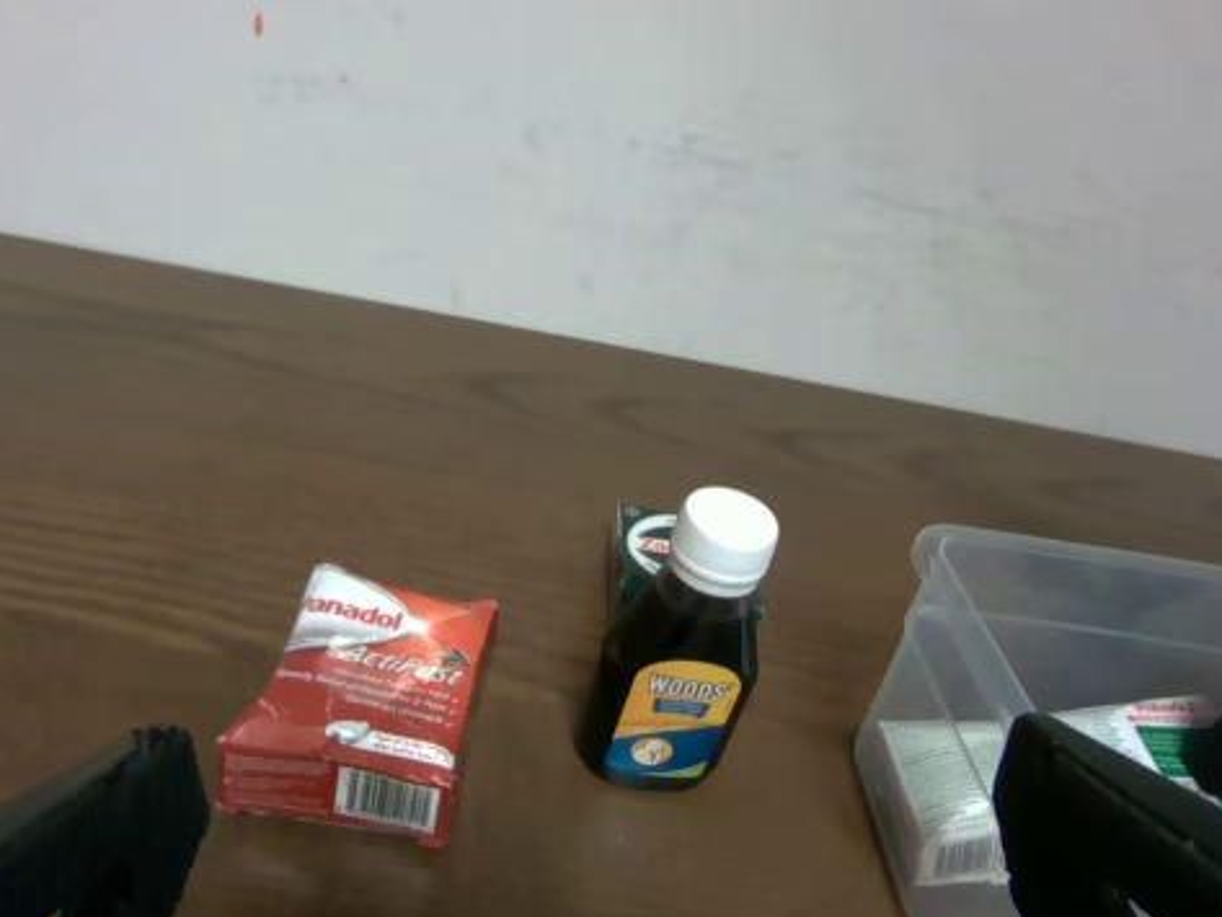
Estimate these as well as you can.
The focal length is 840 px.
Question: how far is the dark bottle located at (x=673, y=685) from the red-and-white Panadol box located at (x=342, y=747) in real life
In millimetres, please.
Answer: 102 mm.

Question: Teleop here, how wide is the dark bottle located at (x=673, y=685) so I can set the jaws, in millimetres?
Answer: 47 mm.

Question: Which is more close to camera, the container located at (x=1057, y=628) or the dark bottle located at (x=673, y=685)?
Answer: The dark bottle.

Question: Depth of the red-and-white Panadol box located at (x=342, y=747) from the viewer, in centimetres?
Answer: 24.6 cm.

